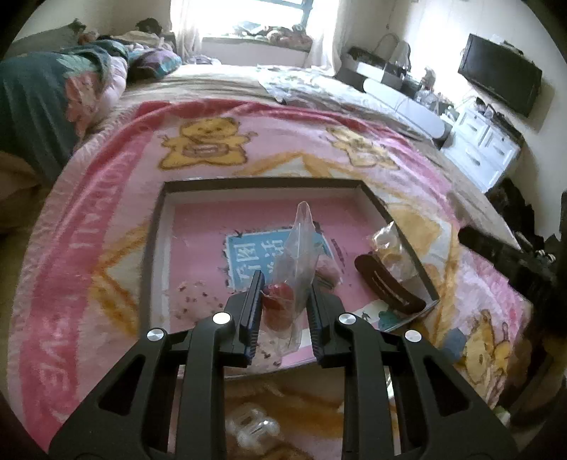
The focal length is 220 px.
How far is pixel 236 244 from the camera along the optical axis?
0.248 m

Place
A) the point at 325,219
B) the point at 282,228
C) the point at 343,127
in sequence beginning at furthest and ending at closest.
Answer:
the point at 343,127
the point at 325,219
the point at 282,228

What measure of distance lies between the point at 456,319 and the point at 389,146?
533 millimetres

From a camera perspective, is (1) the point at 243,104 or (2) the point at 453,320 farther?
(1) the point at 243,104

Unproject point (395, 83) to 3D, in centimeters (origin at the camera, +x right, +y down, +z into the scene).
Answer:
(116.8, -148.6, 169.9)

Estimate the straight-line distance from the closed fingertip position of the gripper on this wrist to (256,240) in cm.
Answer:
13.2

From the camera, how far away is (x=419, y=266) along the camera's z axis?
0.235 metres

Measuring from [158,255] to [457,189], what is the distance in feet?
2.603

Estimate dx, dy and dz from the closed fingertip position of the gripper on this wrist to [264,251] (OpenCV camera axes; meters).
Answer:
(-0.021, -0.006, 0.117)

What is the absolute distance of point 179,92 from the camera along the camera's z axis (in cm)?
64.8

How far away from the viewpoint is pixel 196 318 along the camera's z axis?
15.6 centimetres

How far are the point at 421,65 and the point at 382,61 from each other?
750mm

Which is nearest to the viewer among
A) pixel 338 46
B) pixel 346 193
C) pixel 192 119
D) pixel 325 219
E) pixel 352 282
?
pixel 352 282

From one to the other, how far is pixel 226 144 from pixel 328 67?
8.309 feet

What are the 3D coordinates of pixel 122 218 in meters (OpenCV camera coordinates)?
(-0.219, -0.009, 0.238)

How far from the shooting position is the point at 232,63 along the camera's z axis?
2005 mm

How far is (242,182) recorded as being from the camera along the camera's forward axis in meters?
0.284

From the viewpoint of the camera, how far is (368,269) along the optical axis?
0.788 ft

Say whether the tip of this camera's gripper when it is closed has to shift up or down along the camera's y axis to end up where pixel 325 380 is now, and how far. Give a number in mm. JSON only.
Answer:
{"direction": "down", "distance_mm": 108}

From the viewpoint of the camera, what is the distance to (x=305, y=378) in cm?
16.1

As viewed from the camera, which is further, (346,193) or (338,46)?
(338,46)

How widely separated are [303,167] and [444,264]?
0.310m

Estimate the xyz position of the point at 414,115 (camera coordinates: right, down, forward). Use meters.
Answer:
(1.123, -0.944, 1.443)

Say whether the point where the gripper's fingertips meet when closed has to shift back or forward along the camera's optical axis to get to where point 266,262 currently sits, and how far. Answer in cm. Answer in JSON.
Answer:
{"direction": "forward", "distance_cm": 10.6}

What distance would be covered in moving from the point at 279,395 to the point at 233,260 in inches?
5.79

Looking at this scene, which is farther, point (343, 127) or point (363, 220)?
point (343, 127)

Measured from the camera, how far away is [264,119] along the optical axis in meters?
0.511
